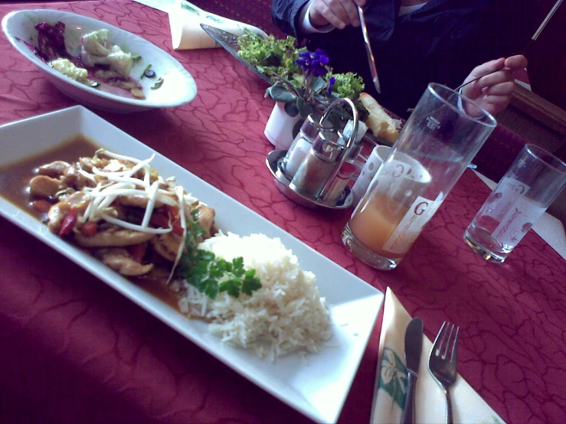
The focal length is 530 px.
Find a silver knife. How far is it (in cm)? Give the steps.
Position in the image: (369, 50)
Edges: (358, 6), (378, 92)
Size in pixels = √((378 − 358)² + (92 − 6)²) = 88 px
Physical size ≈ 11.7 cm
Depth = focal length × physical size / size in pixels = 530 × 11.7 / 88 = 70.5 cm
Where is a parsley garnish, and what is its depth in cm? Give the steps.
Position in the image: (213, 268)
Edges: (185, 245), (250, 294)
Size in pixels = √((250 − 185)² + (294 − 245)²) = 81 px
Physical size ≈ 6.1 cm
Depth = focal length × physical size / size in pixels = 530 × 6.1 / 81 = 39.9 cm
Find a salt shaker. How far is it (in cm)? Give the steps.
Position in the image: (318, 164)
Edges: (301, 194), (338, 131)
Size in pixels = √((338 − 301)² + (194 − 131)²) = 73 px
Physical size ≈ 7.4 cm
Depth = focal length × physical size / size in pixels = 530 × 7.4 / 73 = 53.7 cm
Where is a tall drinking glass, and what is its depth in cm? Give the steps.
Position in the image: (416, 175)
Edges: (362, 259), (466, 99)
Size in pixels = √((466 − 362)² + (259 − 99)²) = 191 px
Physical size ≈ 18.0 cm
Depth = focal length × physical size / size in pixels = 530 × 18.0 / 191 = 49.9 cm
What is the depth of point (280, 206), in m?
0.556
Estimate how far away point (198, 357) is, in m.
0.371
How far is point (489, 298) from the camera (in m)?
0.569
